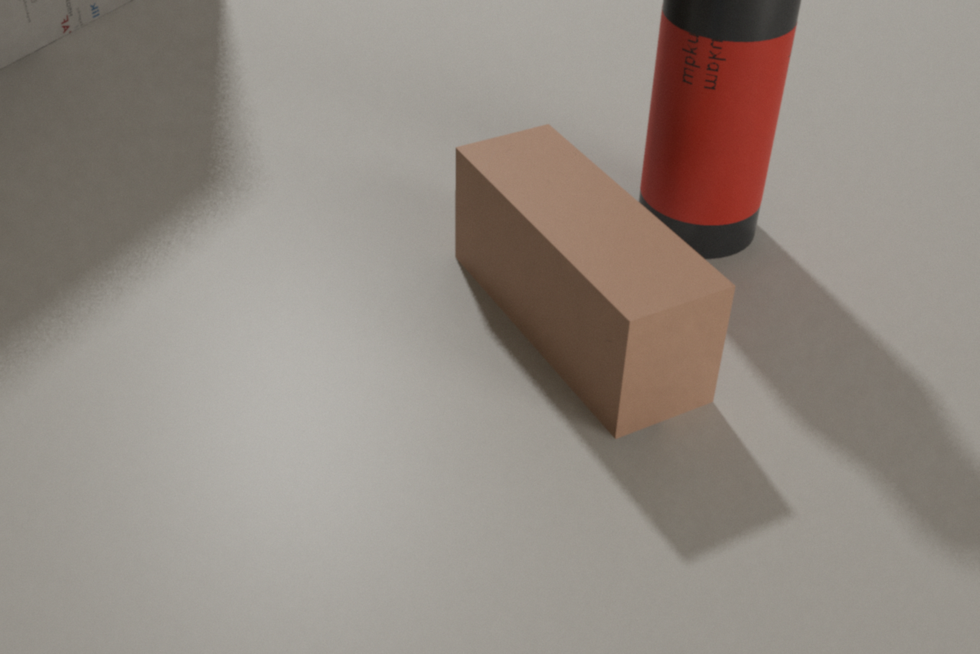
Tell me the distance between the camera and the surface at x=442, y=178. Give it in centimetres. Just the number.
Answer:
46.9
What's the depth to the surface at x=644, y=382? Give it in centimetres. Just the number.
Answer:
34.5
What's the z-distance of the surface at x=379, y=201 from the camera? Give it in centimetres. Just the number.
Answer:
45.4
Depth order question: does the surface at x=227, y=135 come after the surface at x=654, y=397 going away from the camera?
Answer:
Yes.
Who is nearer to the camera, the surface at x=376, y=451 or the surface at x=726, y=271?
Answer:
surface at x=376, y=451
